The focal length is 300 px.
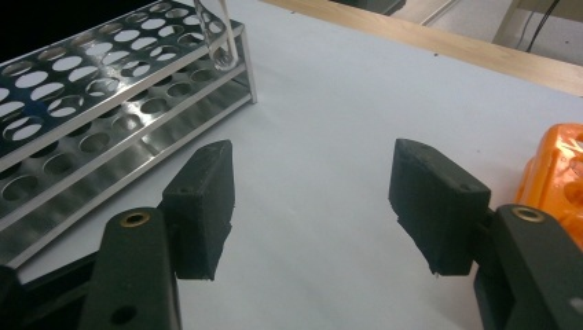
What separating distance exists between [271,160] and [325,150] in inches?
1.72

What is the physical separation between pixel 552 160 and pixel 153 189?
10.00 inches

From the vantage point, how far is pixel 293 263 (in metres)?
0.181

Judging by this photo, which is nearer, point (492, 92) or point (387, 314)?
point (387, 314)

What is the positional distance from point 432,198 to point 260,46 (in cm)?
31.8

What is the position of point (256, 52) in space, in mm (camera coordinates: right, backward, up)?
(-40, -344, 129)

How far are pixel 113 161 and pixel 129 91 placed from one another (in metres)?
0.057

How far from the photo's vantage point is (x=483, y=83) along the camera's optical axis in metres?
0.289

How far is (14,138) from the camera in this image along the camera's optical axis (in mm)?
157

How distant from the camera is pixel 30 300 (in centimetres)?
6.0

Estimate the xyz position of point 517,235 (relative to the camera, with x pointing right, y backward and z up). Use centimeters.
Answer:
(4.8, -6.3, -1.5)

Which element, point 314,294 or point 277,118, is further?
point 277,118

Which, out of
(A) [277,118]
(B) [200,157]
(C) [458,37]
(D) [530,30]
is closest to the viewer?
(B) [200,157]

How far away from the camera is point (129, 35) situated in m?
0.224

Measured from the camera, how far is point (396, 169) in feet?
0.332

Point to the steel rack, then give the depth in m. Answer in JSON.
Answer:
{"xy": [103, 103], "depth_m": 0.175}

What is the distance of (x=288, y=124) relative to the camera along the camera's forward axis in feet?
0.861

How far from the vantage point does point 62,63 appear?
7.94 inches
